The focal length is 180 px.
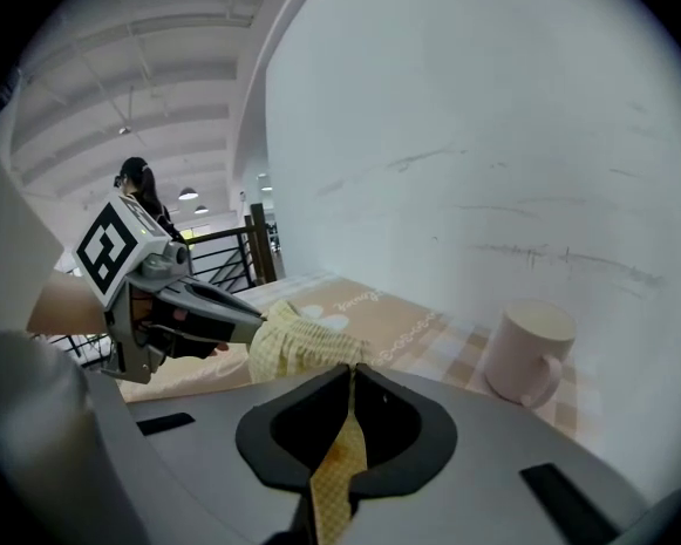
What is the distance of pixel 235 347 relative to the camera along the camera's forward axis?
0.905 feet

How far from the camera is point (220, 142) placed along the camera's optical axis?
3.561m

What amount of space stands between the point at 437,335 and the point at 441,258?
0.133 meters

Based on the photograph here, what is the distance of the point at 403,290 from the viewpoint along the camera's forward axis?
373 millimetres

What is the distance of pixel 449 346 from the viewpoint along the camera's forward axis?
22.1cm

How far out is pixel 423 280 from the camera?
1.069 ft

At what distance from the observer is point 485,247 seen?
21.8 cm

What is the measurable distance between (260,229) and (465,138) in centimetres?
227.5

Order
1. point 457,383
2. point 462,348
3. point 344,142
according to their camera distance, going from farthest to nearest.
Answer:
1. point 344,142
2. point 462,348
3. point 457,383

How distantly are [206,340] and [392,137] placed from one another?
0.429 m

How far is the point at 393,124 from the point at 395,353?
41.1cm

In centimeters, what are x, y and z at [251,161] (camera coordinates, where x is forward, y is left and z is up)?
(266.3, 155.9, 195.4)

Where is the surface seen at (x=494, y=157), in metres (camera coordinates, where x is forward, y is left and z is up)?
(0.173, -0.209, 0.162)

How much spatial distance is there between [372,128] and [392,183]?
0.464 ft

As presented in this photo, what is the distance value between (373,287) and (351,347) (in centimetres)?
35.3

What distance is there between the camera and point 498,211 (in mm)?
191

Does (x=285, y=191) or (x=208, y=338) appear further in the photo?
(x=285, y=191)

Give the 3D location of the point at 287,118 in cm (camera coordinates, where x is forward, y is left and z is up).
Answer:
(65.1, 24.2, 69.7)

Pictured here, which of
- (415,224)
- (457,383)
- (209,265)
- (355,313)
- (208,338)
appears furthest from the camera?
(209,265)

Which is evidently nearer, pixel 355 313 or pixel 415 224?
pixel 415 224

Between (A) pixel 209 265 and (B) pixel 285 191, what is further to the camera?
(A) pixel 209 265

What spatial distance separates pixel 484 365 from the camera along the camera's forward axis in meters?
0.171

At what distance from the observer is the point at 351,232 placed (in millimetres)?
481
